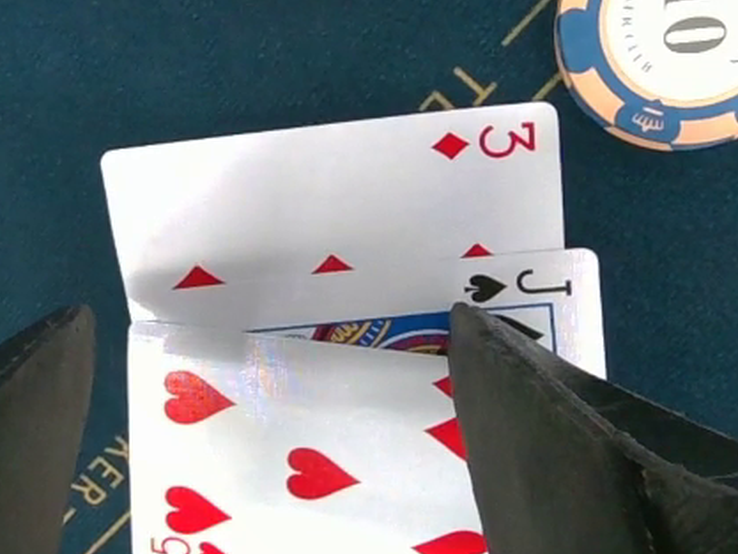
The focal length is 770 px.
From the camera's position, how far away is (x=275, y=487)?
171 millimetres

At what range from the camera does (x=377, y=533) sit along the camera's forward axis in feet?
0.57

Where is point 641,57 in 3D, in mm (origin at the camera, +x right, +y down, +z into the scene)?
(42, -34, 123)

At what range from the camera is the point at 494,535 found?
0.406ft

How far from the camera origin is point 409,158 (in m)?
0.14

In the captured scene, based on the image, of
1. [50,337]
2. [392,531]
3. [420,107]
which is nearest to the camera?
[50,337]

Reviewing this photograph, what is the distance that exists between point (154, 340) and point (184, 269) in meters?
0.02

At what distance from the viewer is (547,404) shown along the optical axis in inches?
3.93

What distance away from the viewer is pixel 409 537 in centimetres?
17.2

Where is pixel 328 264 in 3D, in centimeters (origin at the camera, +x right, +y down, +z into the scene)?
(-0.9, -0.3, 15.3)

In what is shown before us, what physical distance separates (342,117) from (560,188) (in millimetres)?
42

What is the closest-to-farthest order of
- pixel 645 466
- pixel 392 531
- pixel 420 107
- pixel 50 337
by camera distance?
1. pixel 645 466
2. pixel 50 337
3. pixel 420 107
4. pixel 392 531

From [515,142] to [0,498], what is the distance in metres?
0.10

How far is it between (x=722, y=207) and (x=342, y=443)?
3.39 inches

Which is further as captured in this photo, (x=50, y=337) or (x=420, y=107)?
(x=420, y=107)

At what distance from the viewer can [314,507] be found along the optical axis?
0.17 m

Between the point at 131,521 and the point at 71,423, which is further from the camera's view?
the point at 131,521

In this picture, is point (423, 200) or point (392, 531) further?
point (392, 531)

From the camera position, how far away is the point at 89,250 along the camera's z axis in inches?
6.16

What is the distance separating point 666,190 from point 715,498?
88 millimetres

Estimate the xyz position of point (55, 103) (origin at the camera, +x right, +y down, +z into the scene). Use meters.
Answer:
(-0.063, -0.035, 0.146)

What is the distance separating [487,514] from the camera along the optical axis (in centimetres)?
12.8
